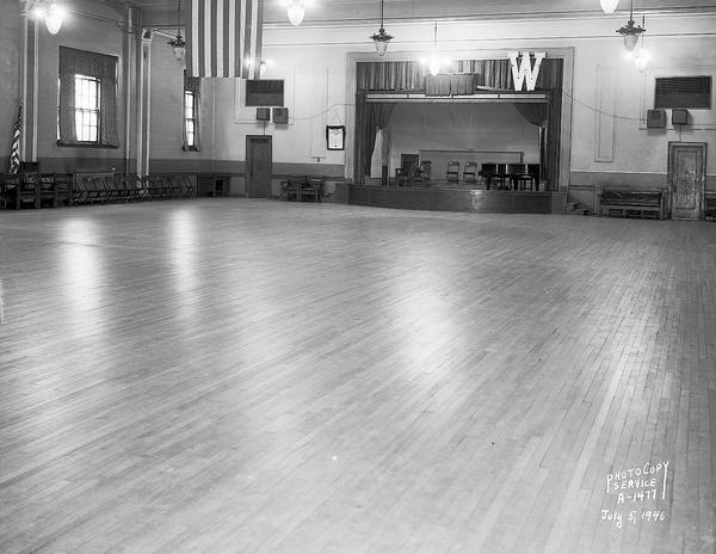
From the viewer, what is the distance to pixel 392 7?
65.8ft

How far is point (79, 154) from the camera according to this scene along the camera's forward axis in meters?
19.2

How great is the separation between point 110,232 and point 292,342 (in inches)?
303

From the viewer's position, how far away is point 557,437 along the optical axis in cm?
391

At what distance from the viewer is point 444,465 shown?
11.5 ft

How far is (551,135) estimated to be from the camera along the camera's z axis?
20.3 metres

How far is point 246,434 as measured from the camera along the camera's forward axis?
3.88 m

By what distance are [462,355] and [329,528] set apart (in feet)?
9.02

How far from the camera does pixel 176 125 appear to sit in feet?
73.2

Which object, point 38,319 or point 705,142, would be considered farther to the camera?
point 705,142

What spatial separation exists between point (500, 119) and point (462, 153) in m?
1.26

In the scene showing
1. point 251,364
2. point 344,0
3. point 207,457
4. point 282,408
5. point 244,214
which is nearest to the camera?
point 207,457

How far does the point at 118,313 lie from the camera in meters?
6.69

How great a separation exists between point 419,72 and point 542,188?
378cm

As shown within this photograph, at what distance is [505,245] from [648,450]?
344 inches

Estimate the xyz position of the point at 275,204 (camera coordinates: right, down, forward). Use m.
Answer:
(-1.81, -1.57, 20.52)

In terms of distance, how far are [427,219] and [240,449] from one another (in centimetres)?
1382

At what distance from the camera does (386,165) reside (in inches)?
956

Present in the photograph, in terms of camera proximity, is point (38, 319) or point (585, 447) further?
point (38, 319)

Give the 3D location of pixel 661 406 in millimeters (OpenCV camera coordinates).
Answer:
(1448, 617, 4488)

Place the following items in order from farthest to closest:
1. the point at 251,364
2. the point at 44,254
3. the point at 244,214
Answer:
the point at 244,214 → the point at 44,254 → the point at 251,364

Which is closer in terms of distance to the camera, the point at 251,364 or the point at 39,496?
the point at 39,496

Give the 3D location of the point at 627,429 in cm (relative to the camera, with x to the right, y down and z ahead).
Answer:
(116, 66, 407)
